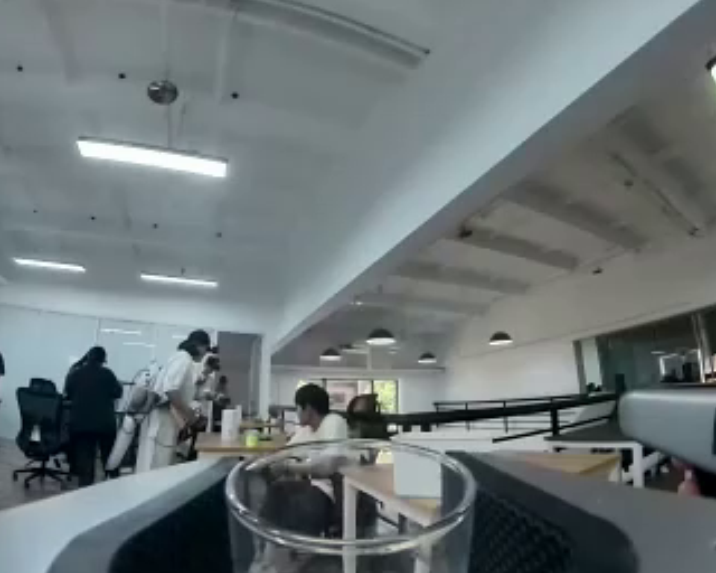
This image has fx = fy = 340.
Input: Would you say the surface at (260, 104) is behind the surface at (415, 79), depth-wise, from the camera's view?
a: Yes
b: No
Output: a
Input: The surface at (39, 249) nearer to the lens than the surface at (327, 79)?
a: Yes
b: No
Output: b
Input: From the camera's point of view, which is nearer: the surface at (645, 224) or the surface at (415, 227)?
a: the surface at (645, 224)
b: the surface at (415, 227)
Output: b
